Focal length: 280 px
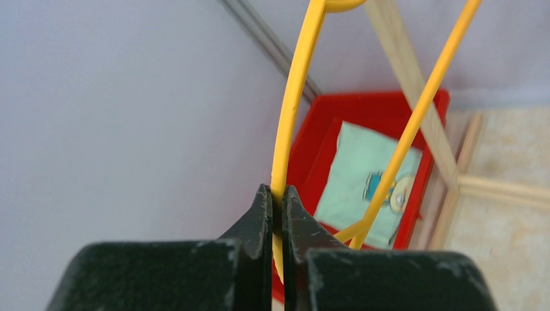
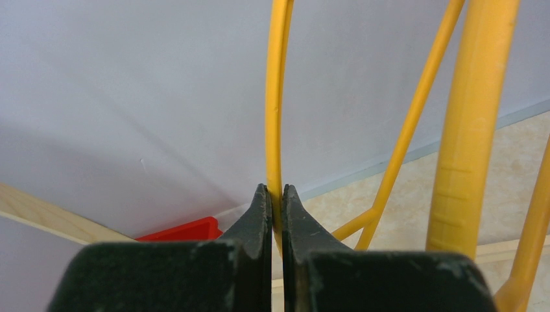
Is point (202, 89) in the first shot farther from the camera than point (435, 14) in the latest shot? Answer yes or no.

Yes.

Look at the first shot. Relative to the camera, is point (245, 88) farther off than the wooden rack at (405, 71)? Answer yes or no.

Yes.

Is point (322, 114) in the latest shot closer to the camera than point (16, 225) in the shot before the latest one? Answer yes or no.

No.

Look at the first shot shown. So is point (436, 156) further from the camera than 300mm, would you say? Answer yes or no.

Yes.

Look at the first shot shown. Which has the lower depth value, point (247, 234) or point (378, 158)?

point (247, 234)

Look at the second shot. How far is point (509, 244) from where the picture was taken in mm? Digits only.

406

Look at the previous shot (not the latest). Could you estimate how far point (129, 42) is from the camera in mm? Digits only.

401

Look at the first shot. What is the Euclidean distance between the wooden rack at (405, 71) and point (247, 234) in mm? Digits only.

250

